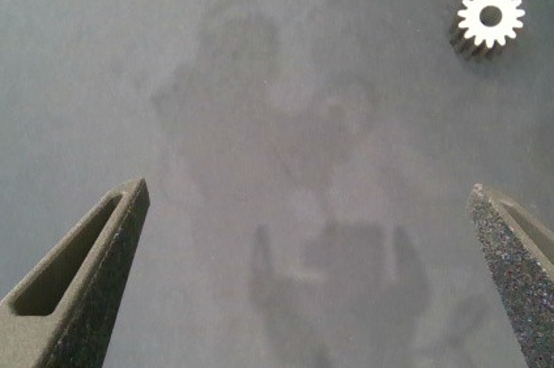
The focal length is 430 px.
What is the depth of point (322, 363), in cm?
32.3
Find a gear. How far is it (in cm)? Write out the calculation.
Position in the image: (486, 24)
Opposite edges: (459, 11), (514, 33)
Apparent size = sqrt((514 - 459)**2 + (33 - 11)**2) = 59 px
True size ~ 4.0 cm
Depth = focal length * true size / apparent size = 430 * 4.0 / 59 = 29.2 cm
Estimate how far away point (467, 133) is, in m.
0.310
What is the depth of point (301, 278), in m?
0.326
